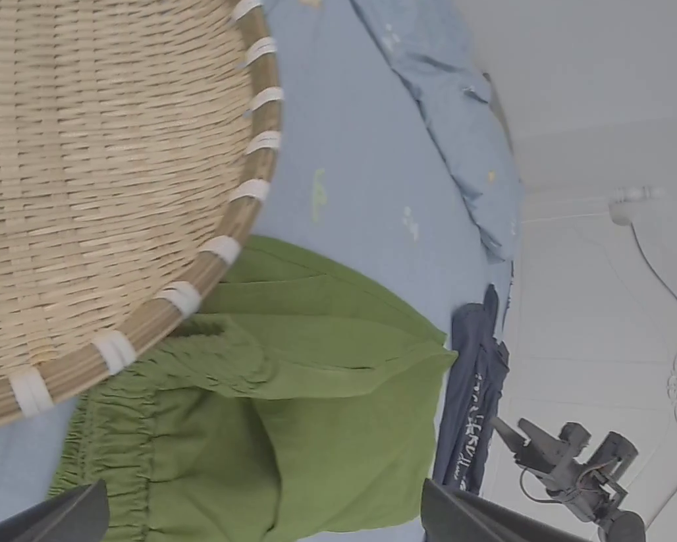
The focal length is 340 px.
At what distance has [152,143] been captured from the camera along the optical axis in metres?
0.16

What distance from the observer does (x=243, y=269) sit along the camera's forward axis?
21.8cm

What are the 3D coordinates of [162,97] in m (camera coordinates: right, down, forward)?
(-0.090, -0.098, 0.162)

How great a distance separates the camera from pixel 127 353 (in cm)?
8.7

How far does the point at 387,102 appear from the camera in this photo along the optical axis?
1.508ft

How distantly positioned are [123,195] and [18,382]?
0.11 m

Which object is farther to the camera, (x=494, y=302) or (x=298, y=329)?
(x=494, y=302)

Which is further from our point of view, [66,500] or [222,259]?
[222,259]

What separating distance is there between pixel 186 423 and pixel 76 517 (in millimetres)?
106

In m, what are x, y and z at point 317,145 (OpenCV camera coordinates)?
(-0.017, -0.117, 0.315)

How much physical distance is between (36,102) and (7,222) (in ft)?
0.21

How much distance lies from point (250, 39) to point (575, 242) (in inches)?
51.22

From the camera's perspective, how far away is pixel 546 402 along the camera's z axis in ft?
2.92

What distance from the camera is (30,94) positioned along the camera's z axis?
11.7 cm

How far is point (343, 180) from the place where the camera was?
0.35 meters

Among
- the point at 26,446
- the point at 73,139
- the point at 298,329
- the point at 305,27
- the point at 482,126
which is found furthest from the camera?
the point at 482,126

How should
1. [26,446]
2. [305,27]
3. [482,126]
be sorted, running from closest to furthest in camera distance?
[26,446] < [305,27] < [482,126]

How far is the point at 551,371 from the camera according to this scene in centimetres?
93.7

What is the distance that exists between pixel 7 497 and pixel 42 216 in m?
0.14

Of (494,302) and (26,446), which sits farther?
(494,302)

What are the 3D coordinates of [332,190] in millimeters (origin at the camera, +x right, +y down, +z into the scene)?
(-4, -77, 330)

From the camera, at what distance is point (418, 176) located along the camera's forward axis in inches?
20.38

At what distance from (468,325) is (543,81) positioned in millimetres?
1385
